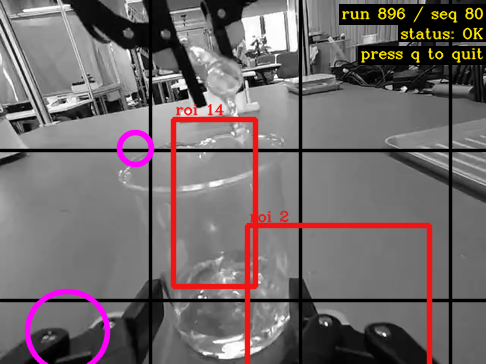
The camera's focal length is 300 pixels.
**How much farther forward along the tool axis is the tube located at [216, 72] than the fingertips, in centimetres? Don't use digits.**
nine centimetres

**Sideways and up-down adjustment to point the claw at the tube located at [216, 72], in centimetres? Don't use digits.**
left one centimetre, up thirteen centimetres

